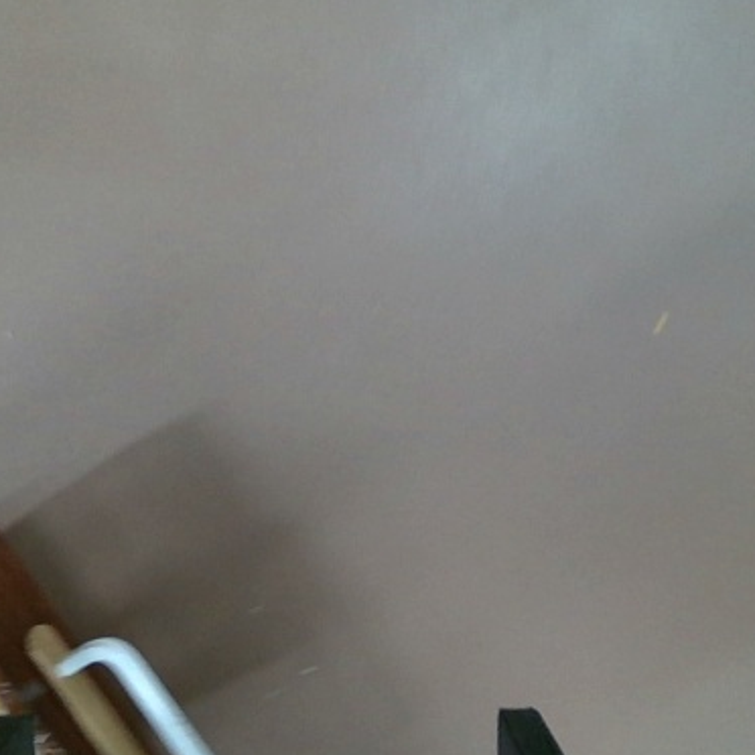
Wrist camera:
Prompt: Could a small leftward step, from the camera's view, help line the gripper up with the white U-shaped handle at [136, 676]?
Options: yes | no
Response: yes

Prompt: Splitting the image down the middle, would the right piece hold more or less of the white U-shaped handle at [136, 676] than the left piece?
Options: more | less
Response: less

